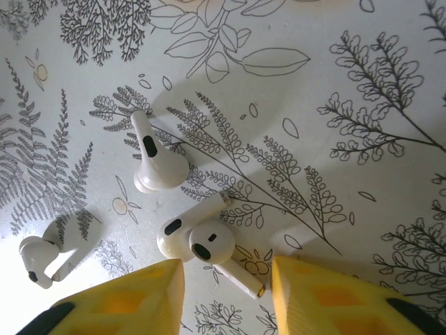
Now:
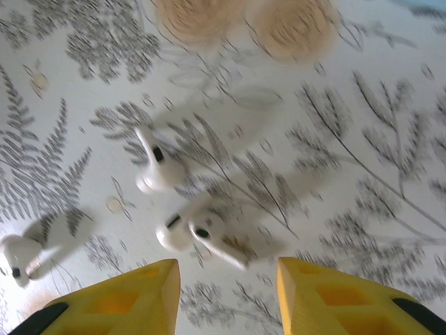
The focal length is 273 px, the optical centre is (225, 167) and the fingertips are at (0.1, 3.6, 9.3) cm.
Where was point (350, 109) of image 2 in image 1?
[418, 62]
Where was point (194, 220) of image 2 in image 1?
[196, 229]
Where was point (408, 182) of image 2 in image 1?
out of view
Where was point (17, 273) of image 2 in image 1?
[33, 276]
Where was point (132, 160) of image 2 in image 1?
[133, 154]
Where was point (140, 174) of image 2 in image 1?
[135, 171]
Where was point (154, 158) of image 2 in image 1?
[145, 151]
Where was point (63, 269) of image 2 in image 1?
[80, 274]
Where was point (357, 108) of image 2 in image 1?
[430, 58]
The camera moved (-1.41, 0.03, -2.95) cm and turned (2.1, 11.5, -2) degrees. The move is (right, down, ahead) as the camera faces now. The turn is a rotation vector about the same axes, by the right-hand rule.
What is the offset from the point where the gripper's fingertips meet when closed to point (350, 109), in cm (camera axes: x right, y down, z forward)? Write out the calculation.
Same point in image 1: (418, 62)
Lens distortion: small
Corrected for the turn = (418, 62) rotated by (-2.1, -11.5, 2) degrees = (346, 89)
Shift in y = 89 - 109 = -20 px
Pixels from centre = 89 - 167 = -78 px
Depth = (focal length × move down - pixels from centre × move ahead) / shift = (273 × 0.03 - (-78) × (-2.95)) / (-20) = (8.19 - 230.1) / (-20) = -221.91 / (-20) = 11.1 cm
Right of the camera = (x - centre x) × depth / focal length = (350 - 225) × 11.1 / 273 = 5.1 cm
Down from the camera = (y - centre y) × depth / focal length = (109 - 167) × 11.1 / 273 = -2.4 cm
From the fingertips = (right, down, depth) - fingertips = (5.1, -2.4, 11.1) - (0.1, 3.6, 9.3) = (5.0, -6.0, 1.8) cm
Between the fingers? no
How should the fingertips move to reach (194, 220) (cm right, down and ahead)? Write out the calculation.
Same point in image 1: (196, 229)
Lens distortion: small
Corrected for the turn = (196, 229) rotated by (-2.1, -11.5, 2) degrees = (136, 241)
Shift in x = 136 - 194 = -58 px
Pixels from centre = 136 - 225 = -89 px
Depth = (focal length × move right - pixels from centre × move ahead) / shift = (273 × (-1.41) - (-89) × (-2.95)) / (-58) = (-384.93 - 262.55) / (-58) = -647.48 / (-58) = 11.2 cm
Right of the camera = (x - centre x) × depth / focal length = (194 - 225) × 11.2 / 273 = -1.3 cm
Down from the camera = (y - centre y) × depth / focal length = (220 - 167) × 11.2 / 273 = 2.2 cm
From the fingertips = (right, down, depth) - fingertips = (-1.3, 2.2, 11.2) - (0.1, 3.6, 9.3) = (-1.4, -1.4, 1.9) cm
Between the fingers? no
